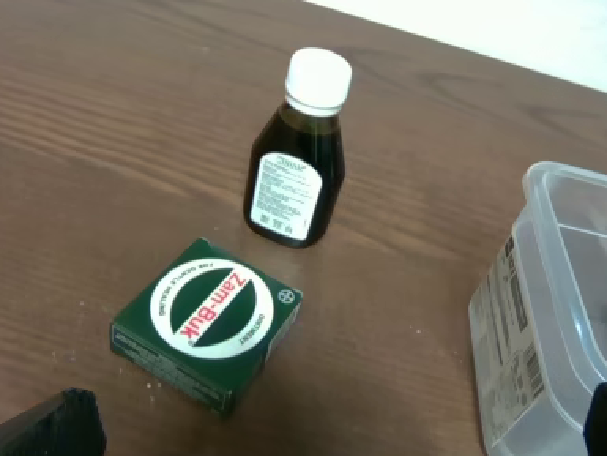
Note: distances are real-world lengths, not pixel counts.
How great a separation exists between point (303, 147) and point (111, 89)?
0.200 m

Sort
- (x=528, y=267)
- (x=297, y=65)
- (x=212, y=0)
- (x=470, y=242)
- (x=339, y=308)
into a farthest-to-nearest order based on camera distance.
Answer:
(x=212, y=0) → (x=470, y=242) → (x=339, y=308) → (x=297, y=65) → (x=528, y=267)

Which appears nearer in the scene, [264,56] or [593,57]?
[264,56]

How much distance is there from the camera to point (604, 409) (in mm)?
79

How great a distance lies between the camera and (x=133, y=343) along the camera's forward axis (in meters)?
0.229

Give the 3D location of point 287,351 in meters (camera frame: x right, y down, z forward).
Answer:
(-0.008, 0.062, 0.261)

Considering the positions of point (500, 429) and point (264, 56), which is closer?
point (500, 429)

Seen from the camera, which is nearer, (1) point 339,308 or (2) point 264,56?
(1) point 339,308

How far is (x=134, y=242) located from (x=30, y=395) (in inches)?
3.75

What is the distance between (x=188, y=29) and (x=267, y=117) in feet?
0.465

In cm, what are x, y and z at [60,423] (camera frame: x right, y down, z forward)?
(-3.9, 3.2, 8.5)

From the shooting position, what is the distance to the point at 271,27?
0.507 m

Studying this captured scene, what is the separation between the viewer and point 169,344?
0.738 feet

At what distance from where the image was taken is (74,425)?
89 millimetres

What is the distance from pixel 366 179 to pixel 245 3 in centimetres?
27.6

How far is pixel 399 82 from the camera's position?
48.3 cm

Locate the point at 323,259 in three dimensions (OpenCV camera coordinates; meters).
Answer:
(0.013, 0.019, 0.308)

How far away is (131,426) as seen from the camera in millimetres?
222

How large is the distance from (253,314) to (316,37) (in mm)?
358

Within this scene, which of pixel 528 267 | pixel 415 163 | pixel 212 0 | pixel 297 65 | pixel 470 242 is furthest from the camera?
pixel 212 0

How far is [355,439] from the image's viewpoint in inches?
9.27

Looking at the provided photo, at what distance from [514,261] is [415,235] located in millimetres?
103

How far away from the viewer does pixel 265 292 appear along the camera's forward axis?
0.821 ft
